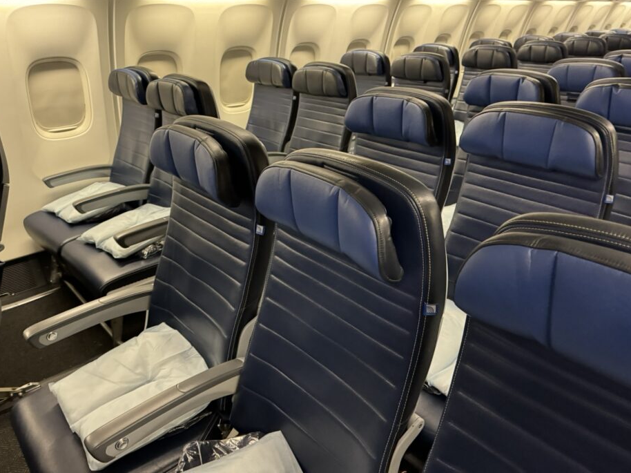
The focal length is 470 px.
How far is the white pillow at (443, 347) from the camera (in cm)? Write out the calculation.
Edges: (457, 307), (436, 390)
Actual size ~ 31.7 cm
Size in pixels = sqrt((457 - 436)**2 + (390 - 307)**2) = 86 px
Distance = focal length * actual size / size in pixels = 470 * 31.7 / 86 = 173.2 cm
